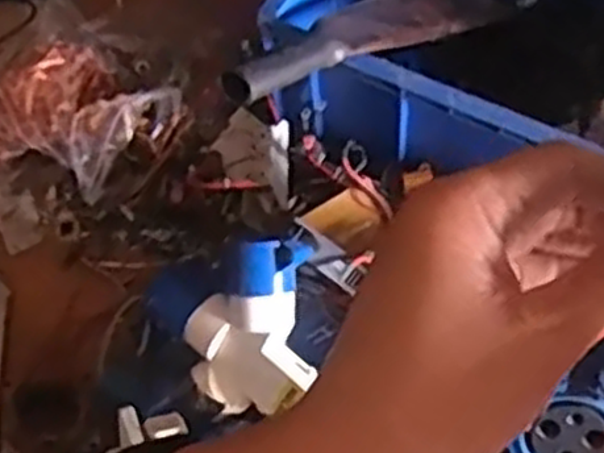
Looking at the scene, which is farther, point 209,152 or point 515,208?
point 209,152

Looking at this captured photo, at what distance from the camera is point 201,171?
92.1cm

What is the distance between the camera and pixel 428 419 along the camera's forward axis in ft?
0.814

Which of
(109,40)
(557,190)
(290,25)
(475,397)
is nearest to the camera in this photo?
(475,397)

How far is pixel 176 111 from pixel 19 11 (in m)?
0.617

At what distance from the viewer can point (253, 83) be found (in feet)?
2.349

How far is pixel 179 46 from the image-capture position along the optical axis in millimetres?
1037

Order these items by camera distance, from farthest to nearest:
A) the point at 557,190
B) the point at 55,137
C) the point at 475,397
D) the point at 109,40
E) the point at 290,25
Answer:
1. the point at 109,40
2. the point at 55,137
3. the point at 290,25
4. the point at 557,190
5. the point at 475,397

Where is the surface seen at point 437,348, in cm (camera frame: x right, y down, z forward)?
(3.6, 3.2, 24.8)

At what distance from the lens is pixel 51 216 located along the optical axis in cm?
97.0

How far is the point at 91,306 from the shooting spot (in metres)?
0.909

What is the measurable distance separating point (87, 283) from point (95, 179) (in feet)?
0.338

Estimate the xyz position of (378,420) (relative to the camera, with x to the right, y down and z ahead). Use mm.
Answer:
(21, 52, 251)

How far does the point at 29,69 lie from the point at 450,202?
2.552 feet

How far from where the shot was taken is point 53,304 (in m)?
0.924

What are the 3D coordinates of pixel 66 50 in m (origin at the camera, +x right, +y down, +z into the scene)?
(-0.243, -0.181, 0.965)

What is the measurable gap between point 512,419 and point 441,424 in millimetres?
20

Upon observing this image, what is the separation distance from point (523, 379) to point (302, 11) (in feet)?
2.228

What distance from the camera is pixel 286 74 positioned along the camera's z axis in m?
0.750

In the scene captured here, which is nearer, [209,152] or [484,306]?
[484,306]

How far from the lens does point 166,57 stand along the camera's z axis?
103.1 cm

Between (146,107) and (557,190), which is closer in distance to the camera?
(557,190)

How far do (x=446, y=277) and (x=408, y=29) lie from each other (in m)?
0.636
